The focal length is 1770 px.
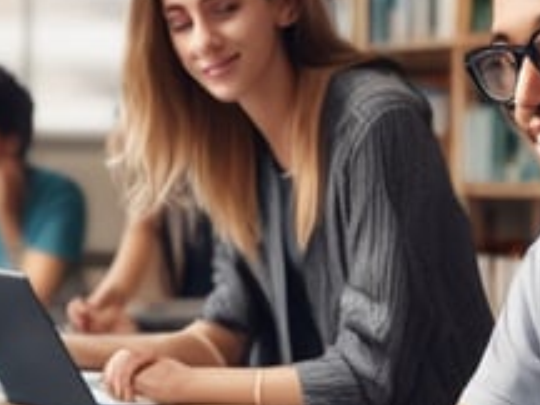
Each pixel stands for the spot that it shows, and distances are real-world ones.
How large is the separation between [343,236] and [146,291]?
333cm

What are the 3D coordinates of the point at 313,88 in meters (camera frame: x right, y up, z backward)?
(0.06, 0.17, -2.60)

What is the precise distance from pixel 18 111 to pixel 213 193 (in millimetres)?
1956

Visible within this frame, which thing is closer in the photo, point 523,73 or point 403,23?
point 523,73

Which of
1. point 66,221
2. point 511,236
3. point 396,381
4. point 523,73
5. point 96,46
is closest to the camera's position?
point 523,73

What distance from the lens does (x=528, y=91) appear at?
1497 mm

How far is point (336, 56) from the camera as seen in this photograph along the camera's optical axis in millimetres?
2660

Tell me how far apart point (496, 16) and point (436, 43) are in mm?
3904

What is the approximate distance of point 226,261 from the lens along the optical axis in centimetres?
286

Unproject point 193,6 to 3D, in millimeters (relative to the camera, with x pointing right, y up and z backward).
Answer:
(-113, 292, -2636)

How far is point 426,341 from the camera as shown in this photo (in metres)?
2.38

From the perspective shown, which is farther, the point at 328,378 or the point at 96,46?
the point at 96,46

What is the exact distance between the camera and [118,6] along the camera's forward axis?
6.60 meters

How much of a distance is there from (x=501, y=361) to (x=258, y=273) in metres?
1.03

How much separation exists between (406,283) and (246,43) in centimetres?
47

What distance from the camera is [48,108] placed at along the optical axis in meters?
6.54

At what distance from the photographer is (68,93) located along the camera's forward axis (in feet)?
21.5

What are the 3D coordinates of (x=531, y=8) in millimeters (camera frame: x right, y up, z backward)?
(218, 162, -1506)

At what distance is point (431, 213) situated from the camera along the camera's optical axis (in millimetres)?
2424

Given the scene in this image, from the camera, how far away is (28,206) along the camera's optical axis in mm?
4690

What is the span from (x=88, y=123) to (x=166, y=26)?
3843mm

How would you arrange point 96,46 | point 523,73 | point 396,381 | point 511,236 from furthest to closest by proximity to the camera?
point 96,46 > point 511,236 > point 396,381 > point 523,73

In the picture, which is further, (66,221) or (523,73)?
(66,221)
